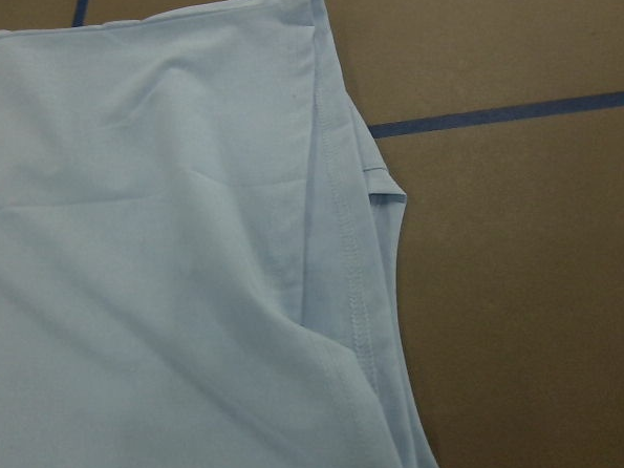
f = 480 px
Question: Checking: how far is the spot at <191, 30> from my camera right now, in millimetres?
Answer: 359 millimetres

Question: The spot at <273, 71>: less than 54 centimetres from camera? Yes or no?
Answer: yes

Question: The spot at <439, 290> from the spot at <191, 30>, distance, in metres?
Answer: 0.262 metres

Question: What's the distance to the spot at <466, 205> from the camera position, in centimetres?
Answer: 26.4 centimetres

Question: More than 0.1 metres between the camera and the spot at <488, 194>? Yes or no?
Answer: yes

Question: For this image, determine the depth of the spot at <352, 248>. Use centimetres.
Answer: 26.1 centimetres

